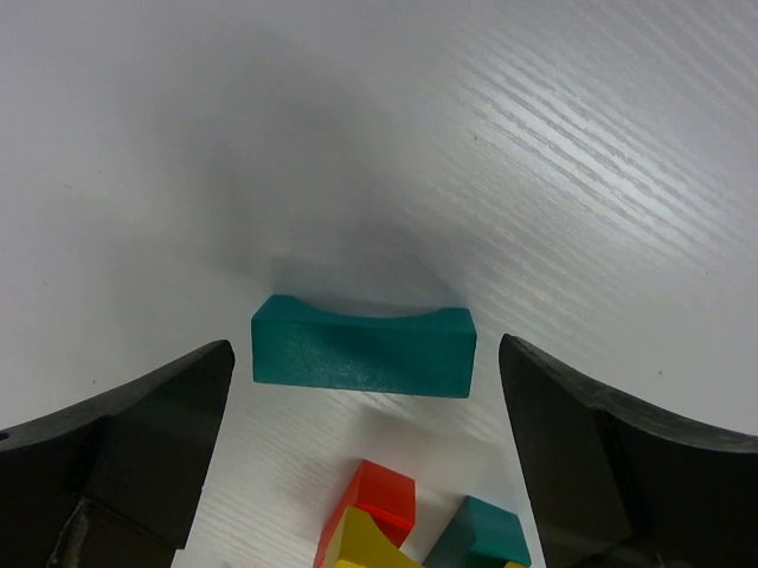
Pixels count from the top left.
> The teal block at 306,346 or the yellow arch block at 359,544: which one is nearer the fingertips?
The teal block.
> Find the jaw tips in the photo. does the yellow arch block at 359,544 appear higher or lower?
Lower.
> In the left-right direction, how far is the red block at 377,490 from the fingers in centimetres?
Right by 0.3 cm.
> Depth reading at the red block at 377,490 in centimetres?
18.5 cm.
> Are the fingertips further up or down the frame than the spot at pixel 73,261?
Down.
